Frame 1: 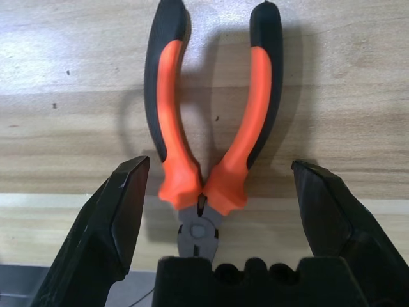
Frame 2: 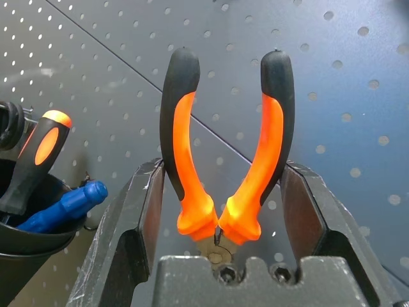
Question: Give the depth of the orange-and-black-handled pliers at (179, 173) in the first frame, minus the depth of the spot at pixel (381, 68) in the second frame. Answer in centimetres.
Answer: -5

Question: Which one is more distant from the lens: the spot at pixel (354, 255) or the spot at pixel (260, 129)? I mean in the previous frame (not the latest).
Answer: spot at pixel (260, 129)

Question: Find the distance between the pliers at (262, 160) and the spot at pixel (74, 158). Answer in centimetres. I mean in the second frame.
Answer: 22

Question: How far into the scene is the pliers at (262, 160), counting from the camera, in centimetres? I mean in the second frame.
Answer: 12

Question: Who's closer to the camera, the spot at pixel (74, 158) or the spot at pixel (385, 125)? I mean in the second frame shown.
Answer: spot at pixel (385, 125)

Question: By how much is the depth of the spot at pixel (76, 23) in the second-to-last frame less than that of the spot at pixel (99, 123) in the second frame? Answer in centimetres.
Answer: 14

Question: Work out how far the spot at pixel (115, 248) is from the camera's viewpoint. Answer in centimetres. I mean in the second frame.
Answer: 8

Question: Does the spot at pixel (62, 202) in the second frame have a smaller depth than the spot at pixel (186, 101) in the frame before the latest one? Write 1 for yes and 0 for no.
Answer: 0

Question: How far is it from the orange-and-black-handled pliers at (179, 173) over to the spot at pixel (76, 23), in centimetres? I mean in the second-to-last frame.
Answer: 9

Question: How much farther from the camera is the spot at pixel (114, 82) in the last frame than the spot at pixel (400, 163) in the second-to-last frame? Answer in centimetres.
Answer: 13

